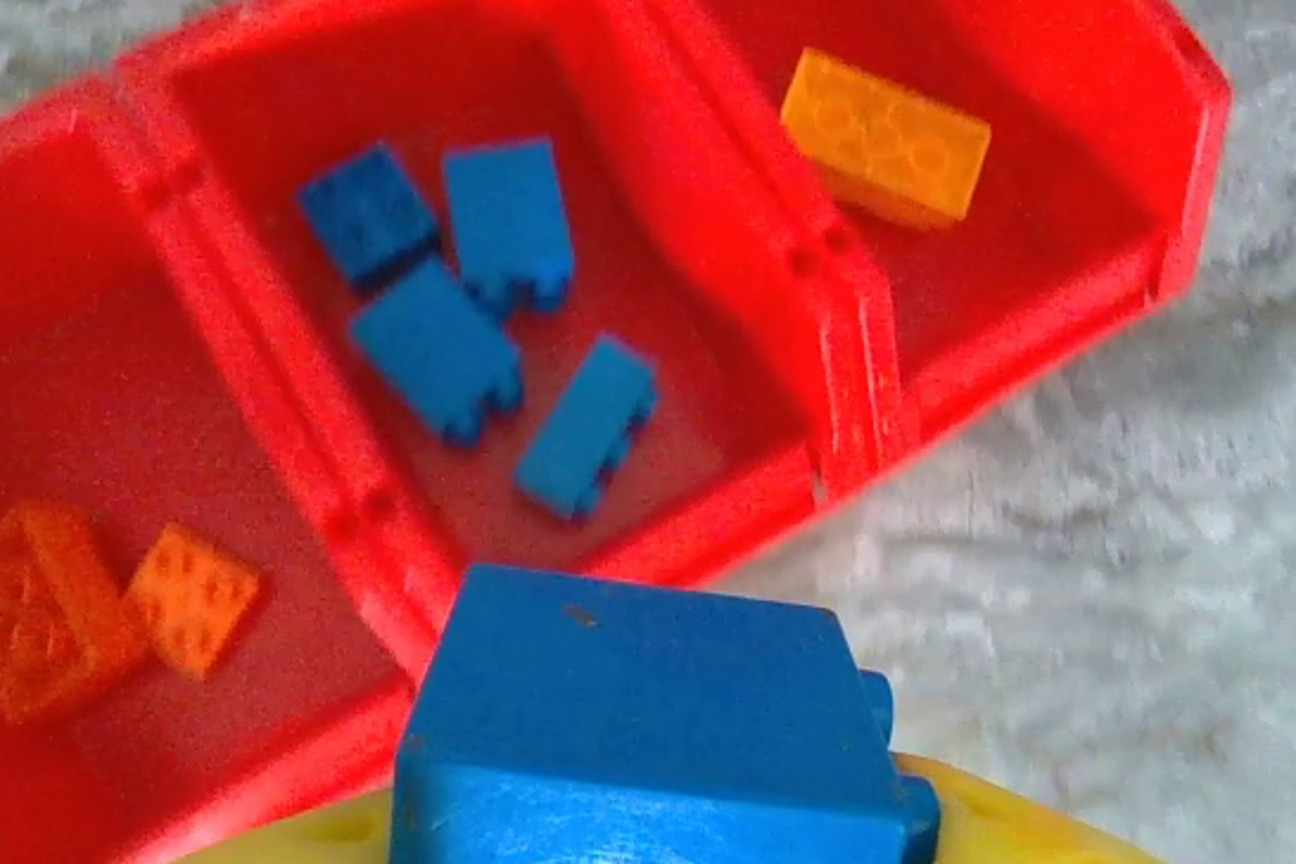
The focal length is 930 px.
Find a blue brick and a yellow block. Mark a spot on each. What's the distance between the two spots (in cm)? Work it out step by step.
Blue brick: at (509, 224), depth ≈ 26.2 cm
Yellow block: at (893, 153), depth ≈ 28.7 cm
Difference across the image ≈ 12.0 cm
Depth difference = 28.7 - 26.2 = 2.5 cm
Total distance = sqrt(difference across the image^2 + depth difference^2) = sqrt(12.0^2 + 2.5^2) = 12.3 cm
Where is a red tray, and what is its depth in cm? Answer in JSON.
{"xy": [103, 309], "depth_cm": 28.0}
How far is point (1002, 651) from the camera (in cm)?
29.2
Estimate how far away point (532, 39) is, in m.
0.272
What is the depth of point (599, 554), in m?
0.248
